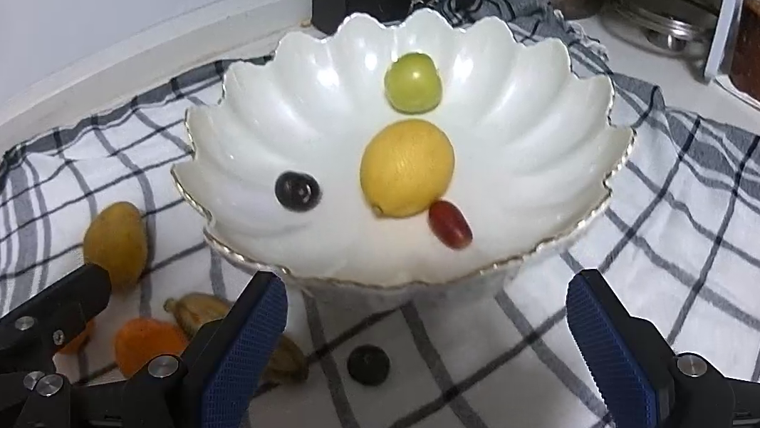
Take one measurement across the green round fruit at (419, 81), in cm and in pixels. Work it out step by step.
Physical span ~ 4.5 cm
Opposite edges: (385, 93), (438, 75)
Apparent span = sqrt((438 - 385)**2 + (93 - 75)**2) = 56 px
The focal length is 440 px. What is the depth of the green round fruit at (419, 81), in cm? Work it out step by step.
Depth = focal length * physical span / apparent span = 440 * 4.5 / 56 = 35.4 cm
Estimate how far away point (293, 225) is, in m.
0.269
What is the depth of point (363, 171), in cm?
26.1
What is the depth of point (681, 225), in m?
0.268
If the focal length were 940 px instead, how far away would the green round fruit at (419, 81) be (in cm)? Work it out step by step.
Depth = focal length * physical span / apparent span = 940 * 4.5 / 56 = 75.5 cm
